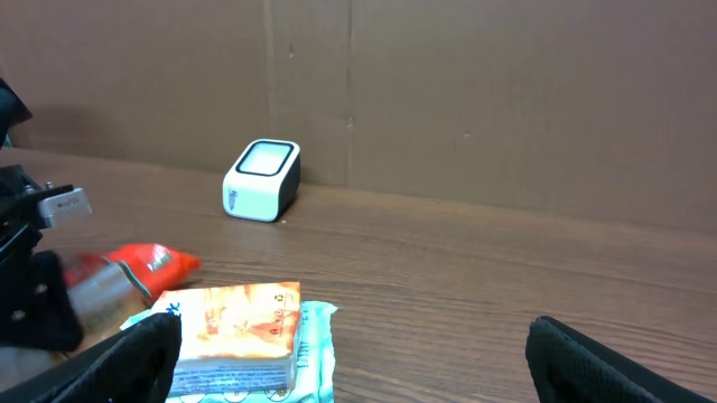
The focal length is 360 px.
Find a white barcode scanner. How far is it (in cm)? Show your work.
Location: (262, 178)
Endpoints: (224, 180), (299, 180)
Size in pixels = 299 − 224 = 75 px
Real size ≈ 11.4 cm
Distance from the camera = focal length × real size / size in pixels = 360 × 11.4 / 75 = 54.7 cm
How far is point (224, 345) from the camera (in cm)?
15.8
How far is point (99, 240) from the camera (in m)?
0.475
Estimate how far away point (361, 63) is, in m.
0.569
